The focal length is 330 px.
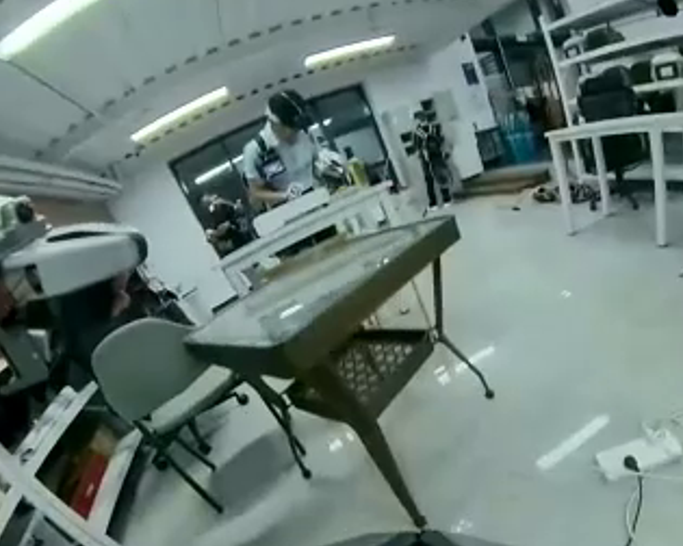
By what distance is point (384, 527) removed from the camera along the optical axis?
73.5cm

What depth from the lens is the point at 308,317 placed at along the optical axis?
559 millimetres

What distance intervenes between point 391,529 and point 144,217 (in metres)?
6.248

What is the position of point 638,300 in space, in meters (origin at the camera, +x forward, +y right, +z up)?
(1.111, 1.310, -0.036)

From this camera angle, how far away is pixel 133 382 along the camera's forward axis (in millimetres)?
947

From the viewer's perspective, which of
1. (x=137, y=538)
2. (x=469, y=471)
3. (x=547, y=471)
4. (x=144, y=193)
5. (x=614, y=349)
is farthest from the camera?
(x=144, y=193)

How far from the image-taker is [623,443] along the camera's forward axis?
0.587 metres

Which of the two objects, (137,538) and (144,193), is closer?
(137,538)

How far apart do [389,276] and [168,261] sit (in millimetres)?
5941

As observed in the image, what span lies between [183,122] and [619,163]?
19.650 ft

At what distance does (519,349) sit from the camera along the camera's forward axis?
1185mm

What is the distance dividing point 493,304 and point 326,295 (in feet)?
4.349

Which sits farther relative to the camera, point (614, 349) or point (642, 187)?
point (642, 187)

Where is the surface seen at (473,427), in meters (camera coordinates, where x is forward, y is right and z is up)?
(0.917, 0.424, -0.494)

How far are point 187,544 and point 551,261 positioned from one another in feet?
8.158

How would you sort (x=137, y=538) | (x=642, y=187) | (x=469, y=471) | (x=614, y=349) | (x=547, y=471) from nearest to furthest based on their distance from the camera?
(x=547, y=471), (x=469, y=471), (x=614, y=349), (x=137, y=538), (x=642, y=187)

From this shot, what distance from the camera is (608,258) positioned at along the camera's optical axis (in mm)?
1564

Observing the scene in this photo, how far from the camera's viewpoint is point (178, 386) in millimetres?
1003

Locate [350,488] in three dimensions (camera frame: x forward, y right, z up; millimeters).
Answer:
(934, 2, -705)

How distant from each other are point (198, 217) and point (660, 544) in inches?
254.25

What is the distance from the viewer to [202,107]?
17.645 ft

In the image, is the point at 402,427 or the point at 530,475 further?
the point at 402,427

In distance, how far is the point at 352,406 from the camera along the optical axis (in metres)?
0.632
